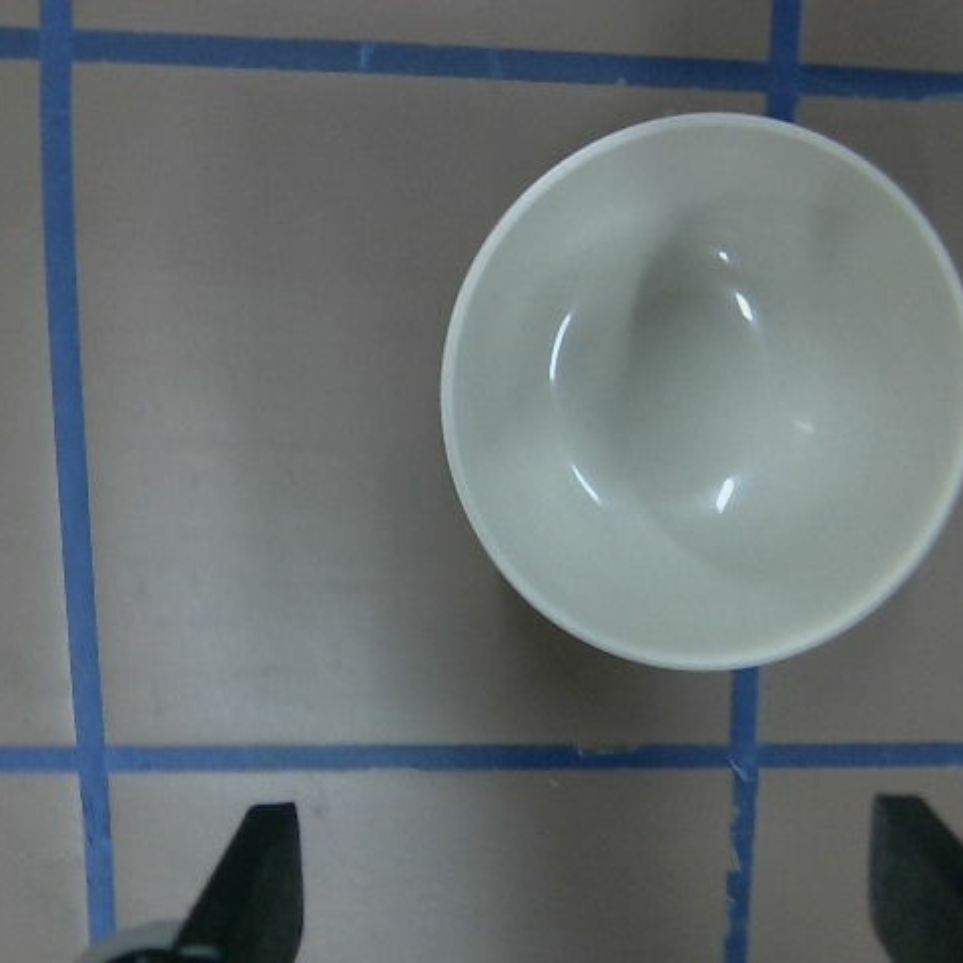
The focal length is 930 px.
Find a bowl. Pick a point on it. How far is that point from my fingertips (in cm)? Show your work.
Where the fingertips would meet: at (579, 818), depth ≈ 16.0 cm
Bowl: at (709, 390), depth ≈ 32.9 cm
Ahead = object depth − fingertip depth = 32.9 − 16.0 = 16.9 cm
Right of the fingertips ≈ 5.9 cm
Down from the fingertips ≈ -9.1 cm
Straight-line distance = √(ahead² + right² + down²) = √(16.9² + 5.9² + (-9.1)²) = 20.1 cm
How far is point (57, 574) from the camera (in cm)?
32.5
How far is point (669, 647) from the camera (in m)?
0.29
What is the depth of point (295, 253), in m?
0.31
